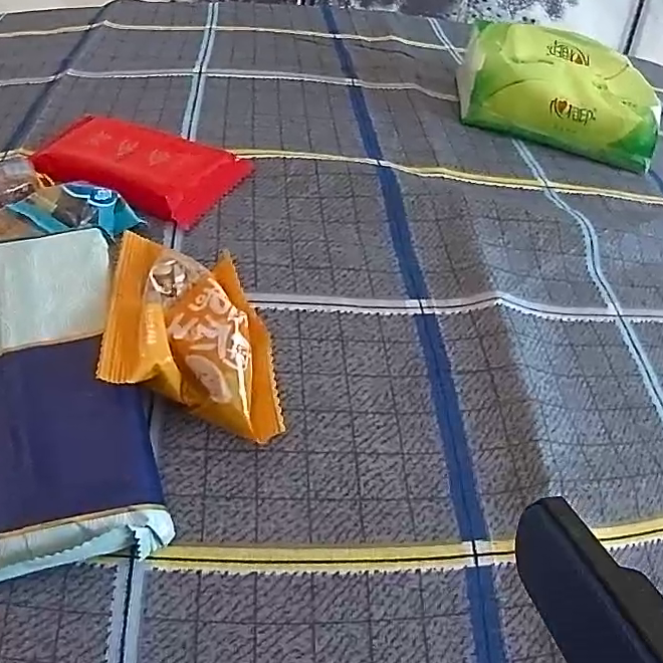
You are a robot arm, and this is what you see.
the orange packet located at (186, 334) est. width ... 5.4 centimeters
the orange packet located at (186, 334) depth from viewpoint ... 19.2 centimeters
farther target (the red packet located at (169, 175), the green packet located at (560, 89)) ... the green packet
